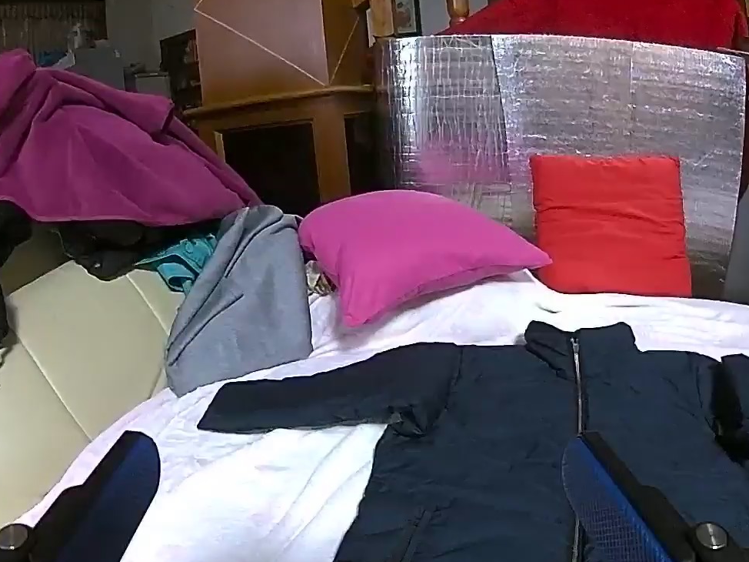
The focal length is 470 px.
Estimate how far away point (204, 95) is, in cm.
114.4
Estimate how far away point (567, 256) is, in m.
1.010
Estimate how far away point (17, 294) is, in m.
0.621
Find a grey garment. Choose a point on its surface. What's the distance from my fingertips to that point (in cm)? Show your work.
Where the fingertips would meet: pixel (357, 421), depth: about 13.1 cm
Grey garment: pixel (241, 321), depth: about 82.1 cm
Forward = object depth - fingertip depth = 82.1 - 13.1 = 69.0 cm
Right of the fingertips: about -20.7 cm
Down from the fingertips: about 0.7 cm
Total distance = sqrt(forward^2 + right^2 + down^2) = sqrt(69.0^2 + (-20.7)^2 + 0.7^2) = 72.0 cm
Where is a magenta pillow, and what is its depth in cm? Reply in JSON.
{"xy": [391, 248], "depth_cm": 79.8}
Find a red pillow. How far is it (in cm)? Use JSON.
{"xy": [609, 220], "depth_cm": 101.1}
